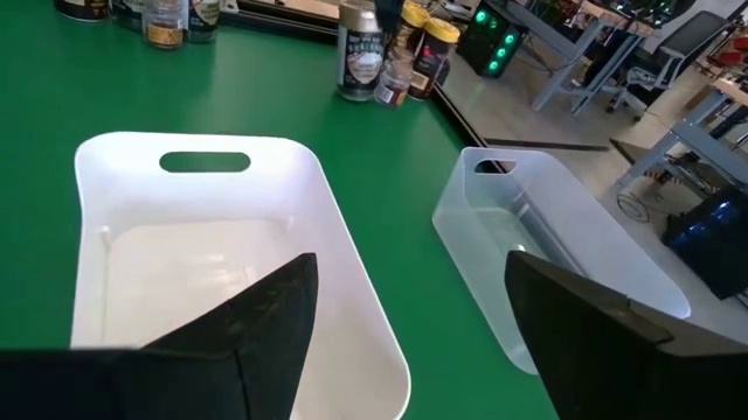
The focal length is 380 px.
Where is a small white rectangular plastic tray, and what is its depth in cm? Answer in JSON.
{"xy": [191, 232], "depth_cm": 28.1}
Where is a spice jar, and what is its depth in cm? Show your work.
Position in the image: (390, 92)
Opposite edges: (382, 72), (409, 80)
Span in the image = √((409 − 382)² + (80 − 72)²) = 28 px
Real span ≈ 3.7 cm
Distance = focal length × real span / span in the image = 380 × 3.7 / 28 = 50.2 cm
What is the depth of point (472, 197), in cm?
40.9
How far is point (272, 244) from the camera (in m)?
0.30
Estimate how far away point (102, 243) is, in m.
0.23
